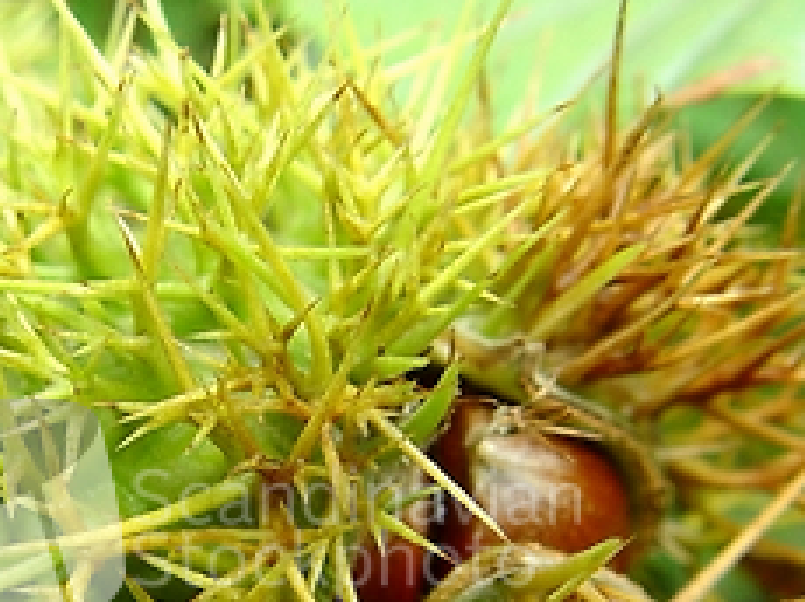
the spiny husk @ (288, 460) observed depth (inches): 4.9
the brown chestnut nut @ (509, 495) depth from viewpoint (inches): 5.2
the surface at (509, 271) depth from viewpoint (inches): 5.3
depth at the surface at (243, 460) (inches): 4.9
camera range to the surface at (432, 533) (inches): 5.2
